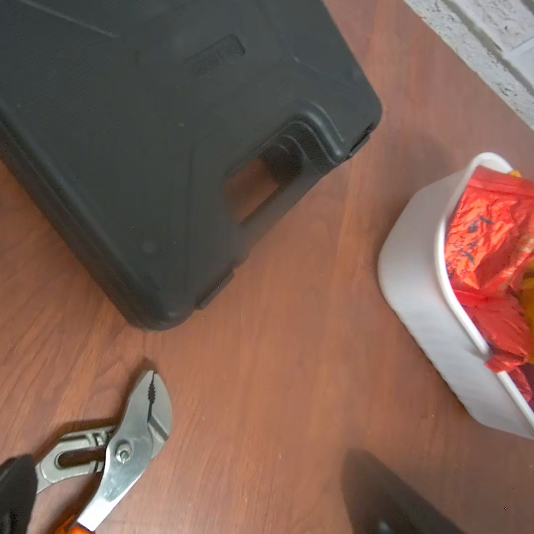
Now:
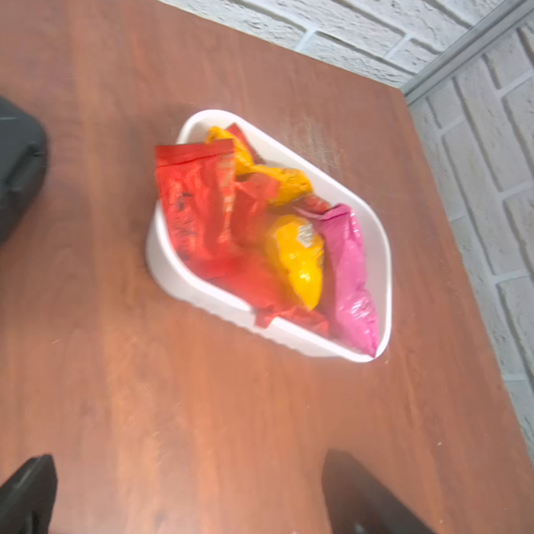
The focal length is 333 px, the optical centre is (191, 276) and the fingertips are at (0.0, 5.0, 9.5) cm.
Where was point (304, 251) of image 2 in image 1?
out of view
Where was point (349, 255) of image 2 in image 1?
out of view
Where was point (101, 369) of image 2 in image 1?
[320, 336]
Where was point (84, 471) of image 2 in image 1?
[285, 415]
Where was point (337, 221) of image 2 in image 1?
out of view
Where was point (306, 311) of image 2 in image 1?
[527, 376]
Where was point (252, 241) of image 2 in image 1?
[513, 289]
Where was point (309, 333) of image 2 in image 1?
[522, 397]
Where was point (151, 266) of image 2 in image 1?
[382, 268]
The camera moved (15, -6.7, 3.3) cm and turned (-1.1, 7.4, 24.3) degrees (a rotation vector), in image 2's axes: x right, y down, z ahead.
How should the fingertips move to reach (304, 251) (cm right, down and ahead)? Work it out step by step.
Same point in image 1: out of view, so can't triangulate
Depth by eye ≈ 22.9 cm
Right of the camera = (x - centre x) · depth / focal length = (304 - 191) · 22.9 / 333 = 7.8 cm
Down from the camera = (y - centre y) · depth / focal length = (251 - 276) · 22.9 / 333 = -1.7 cm
From the fingertips = (right, down, depth) - fingertips = (7.8, -1.7, 22.9) - (0.0, 5.0, 9.5) = (7.8, -6.7, 13.4) cm
Between the fingers? no
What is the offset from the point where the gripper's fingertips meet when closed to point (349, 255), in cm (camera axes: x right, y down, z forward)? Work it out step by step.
Same point in image 1: out of view, so can't triangulate
Depth by eye ≈ 24.9 cm
Right of the camera = (x - centre x) · depth / focal length = (349 - 191) · 24.9 / 333 = 11.8 cm
Down from the camera = (y - centre y) · depth / focal length = (255 - 276) · 24.9 / 333 = -1.6 cm
From the fingertips = (right, down, depth) - fingertips = (11.8, -1.6, 24.9) - (0.0, 5.0, 9.5) = (11.8, -6.6, 15.4) cm
Between the fingers? no
